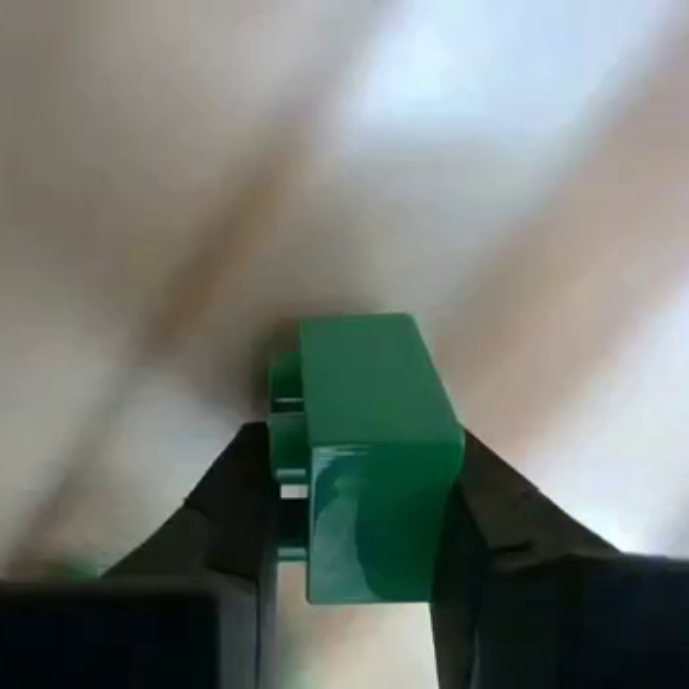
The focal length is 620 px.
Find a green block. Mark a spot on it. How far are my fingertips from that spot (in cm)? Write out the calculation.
Where the fingertips would meet: pixel (321, 455), depth: about 10.9 cm
Green block: pixel (368, 431), depth: about 7.7 cm
Ahead = object depth - fingertip depth = 7.7 - 10.9 = -3.2 cm
Right of the fingertips: about 0.3 cm
Down from the fingertips: about -0.8 cm
Total distance = sqrt(ahead^2 + right^2 + down^2) = sqrt((-3.2)^2 + 0.3^2 + (-0.8)^2) = 3.3 cm
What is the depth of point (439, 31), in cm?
9.4
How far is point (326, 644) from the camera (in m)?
0.161
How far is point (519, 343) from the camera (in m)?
0.123
